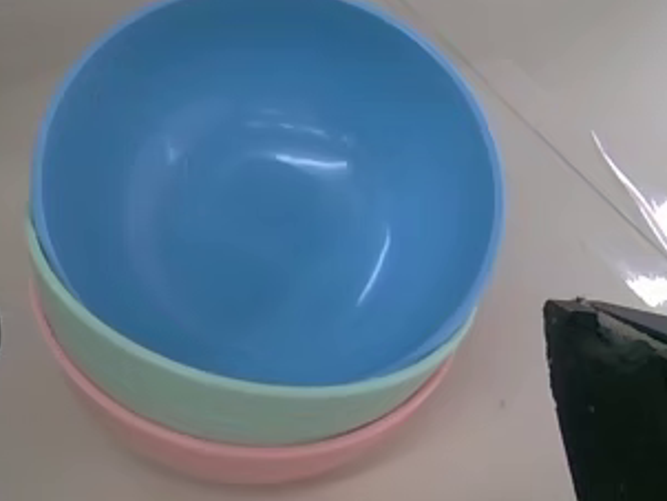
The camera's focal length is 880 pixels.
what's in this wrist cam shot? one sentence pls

A stack of three bowls, blue on top of green on top of pink, sits on a pale shiny tiled surface, with a dark gripper finger at the lower right.

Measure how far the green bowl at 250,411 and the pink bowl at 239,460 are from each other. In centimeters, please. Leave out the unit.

3

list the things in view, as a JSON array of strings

["blue bowl", "green bowl", "pink bowl", "pale tiled surface", "dark gripper finger"]

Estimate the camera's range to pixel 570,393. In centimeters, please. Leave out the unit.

10

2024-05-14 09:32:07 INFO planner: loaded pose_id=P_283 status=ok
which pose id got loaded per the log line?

P_283

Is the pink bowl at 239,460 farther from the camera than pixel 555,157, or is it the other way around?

pixel 555,157

